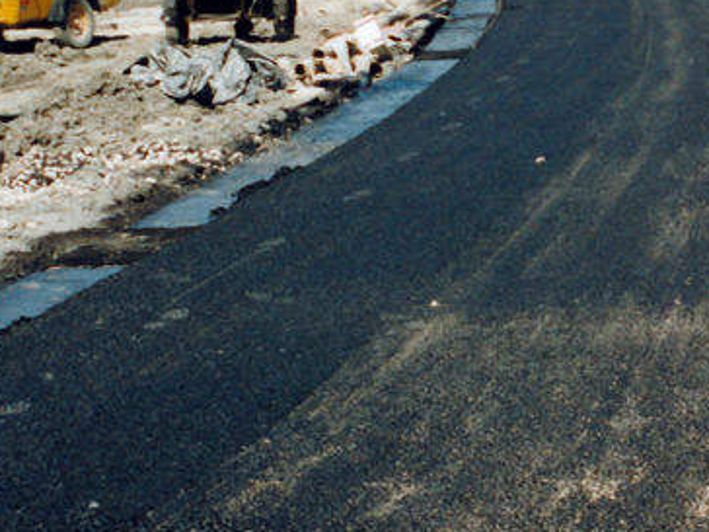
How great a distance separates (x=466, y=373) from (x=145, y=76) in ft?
29.8

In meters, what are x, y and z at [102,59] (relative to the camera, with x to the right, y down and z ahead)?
(-3.45, -2.86, 17.38)

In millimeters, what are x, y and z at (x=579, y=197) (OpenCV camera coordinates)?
(1599, -481, 8659)

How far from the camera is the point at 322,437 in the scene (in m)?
5.44

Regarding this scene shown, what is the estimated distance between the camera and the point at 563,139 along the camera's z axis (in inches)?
410

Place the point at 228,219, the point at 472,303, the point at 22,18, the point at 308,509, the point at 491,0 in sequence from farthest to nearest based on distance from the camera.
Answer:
1. the point at 491,0
2. the point at 22,18
3. the point at 228,219
4. the point at 472,303
5. the point at 308,509

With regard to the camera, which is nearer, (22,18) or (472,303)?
(472,303)

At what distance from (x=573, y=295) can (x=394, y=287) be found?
3.48ft

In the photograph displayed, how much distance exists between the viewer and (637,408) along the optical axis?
541 centimetres

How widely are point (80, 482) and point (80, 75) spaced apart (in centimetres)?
1151

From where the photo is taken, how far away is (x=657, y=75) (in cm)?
1297

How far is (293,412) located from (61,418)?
3.54 ft

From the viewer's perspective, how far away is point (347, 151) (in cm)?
1079

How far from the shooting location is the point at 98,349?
6.73 meters

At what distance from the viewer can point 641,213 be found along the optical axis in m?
8.17

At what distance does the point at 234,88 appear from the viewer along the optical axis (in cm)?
1333

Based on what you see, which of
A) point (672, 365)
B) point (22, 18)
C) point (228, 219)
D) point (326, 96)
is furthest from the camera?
point (22, 18)

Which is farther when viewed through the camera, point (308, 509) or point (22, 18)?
point (22, 18)

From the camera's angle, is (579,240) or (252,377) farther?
(579,240)

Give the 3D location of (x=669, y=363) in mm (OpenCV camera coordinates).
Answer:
(1507, 473, 5830)

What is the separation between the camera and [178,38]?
1730cm

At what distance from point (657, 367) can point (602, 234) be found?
83.2 inches

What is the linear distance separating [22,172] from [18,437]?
17.6 ft
